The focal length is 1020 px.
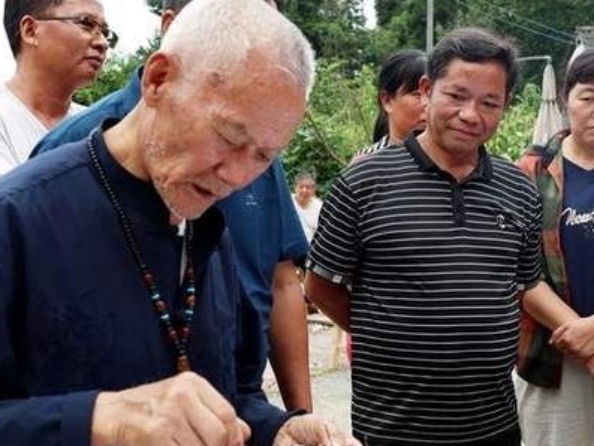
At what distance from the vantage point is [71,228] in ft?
4.91

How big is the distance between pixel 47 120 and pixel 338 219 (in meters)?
0.90

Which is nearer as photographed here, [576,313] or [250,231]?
[250,231]

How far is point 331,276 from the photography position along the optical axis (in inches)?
114

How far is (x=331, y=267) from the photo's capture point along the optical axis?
289 cm

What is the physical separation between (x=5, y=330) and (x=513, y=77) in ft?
6.49

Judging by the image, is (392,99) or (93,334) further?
(392,99)

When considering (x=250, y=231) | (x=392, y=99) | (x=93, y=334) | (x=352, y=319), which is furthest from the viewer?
(x=392, y=99)

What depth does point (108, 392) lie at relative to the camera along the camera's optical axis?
4.43ft

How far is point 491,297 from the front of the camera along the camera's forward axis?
2.81 meters

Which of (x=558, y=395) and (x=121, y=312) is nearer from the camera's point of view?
(x=121, y=312)

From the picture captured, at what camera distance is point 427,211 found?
2843mm

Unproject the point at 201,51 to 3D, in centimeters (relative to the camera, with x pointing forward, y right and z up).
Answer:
(142, -13, 24)

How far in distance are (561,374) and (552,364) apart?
0.04 m

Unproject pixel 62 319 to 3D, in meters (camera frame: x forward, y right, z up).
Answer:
(1.46, -0.33, -0.14)

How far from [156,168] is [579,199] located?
1.99 metres

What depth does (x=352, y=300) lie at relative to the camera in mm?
2947

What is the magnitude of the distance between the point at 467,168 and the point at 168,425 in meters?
1.87

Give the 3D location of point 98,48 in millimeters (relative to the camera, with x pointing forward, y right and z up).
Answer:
(3073, -594, 521)

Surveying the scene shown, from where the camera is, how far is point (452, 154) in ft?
9.60

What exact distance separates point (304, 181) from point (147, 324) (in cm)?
886

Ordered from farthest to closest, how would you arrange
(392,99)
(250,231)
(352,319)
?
1. (392,99)
2. (352,319)
3. (250,231)

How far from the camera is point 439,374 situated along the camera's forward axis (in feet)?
9.09
